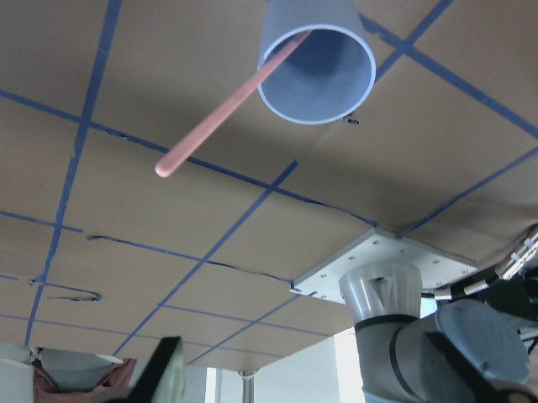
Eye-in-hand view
Tell me the sideways distance I'd have to cover to line up with the pale-pink chopstick at <198, 134>. Answer in cm. Reply in plain English.
Measured sideways from the fingers, the position of the pale-pink chopstick at <198, 134> is 4.8 cm to the left.
What vertical offset, in the gripper frame, lies between the pale-pink chopstick at <198, 134> and the gripper's approach axis (cm)? Reply in plain English.
The gripper's vertical error to the pale-pink chopstick at <198, 134>, expressed in its own frame, is 8.9 cm up.
In the direction the gripper is pointing, how far off is the pale-pink chopstick at <198, 134> (cm)? Reply in plain English.
The remaining forward travel before the fingers are even with the pale-pink chopstick at <198, 134> is 4.2 cm.
